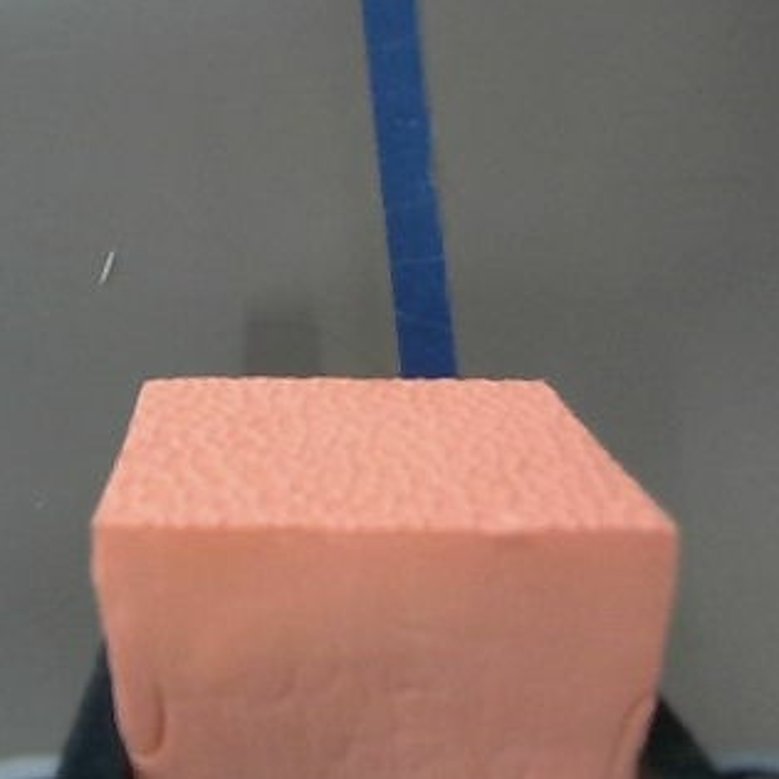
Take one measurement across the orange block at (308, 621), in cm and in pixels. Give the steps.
Actual size: about 6.2 cm
Endpoints: (105, 621), (666, 621)
Apparent size = 666 - 105 = 561 px
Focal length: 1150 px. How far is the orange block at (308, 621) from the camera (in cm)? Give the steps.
Depth = focal length * actual size / apparent size = 1150 * 6.2 / 561 = 12.7 cm
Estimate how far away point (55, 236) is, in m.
0.207
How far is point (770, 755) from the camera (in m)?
0.204
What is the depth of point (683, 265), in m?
0.203
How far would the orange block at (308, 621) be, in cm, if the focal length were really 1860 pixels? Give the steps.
Depth = focal length * actual size / apparent size = 1860 * 6.2 / 561 = 20.6 cm
